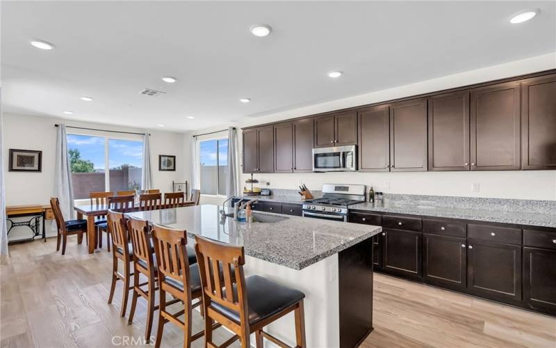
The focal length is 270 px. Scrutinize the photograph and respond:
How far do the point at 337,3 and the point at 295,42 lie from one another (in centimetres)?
61

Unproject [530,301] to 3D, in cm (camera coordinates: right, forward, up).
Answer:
(239, 251, -121)

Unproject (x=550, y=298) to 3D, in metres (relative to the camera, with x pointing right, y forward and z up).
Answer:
(2.48, 2.42, -1.14)

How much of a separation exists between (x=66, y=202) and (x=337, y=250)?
21.0 feet

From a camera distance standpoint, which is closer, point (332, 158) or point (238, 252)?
point (238, 252)

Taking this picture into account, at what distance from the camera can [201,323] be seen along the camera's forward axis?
2.40 metres

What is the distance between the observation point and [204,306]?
1555mm

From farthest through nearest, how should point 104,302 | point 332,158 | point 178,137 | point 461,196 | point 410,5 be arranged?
point 178,137
point 332,158
point 461,196
point 104,302
point 410,5

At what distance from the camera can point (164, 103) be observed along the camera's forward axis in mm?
4551

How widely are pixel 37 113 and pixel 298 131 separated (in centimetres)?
519

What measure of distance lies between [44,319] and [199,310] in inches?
55.4

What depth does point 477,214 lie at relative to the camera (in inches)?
111

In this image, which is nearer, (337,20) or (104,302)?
(337,20)

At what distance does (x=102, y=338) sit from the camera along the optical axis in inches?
86.9

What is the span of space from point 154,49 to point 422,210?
3.42 metres

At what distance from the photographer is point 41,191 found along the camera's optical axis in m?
5.62

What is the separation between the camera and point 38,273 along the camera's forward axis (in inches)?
142

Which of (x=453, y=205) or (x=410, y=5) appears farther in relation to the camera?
(x=453, y=205)

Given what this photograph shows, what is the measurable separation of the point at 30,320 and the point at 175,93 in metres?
3.08

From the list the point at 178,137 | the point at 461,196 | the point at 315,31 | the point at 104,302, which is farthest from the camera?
the point at 178,137

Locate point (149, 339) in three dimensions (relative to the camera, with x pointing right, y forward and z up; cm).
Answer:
(-104, 214, -133)

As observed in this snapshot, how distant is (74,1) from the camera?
185 cm

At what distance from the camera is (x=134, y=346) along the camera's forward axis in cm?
211
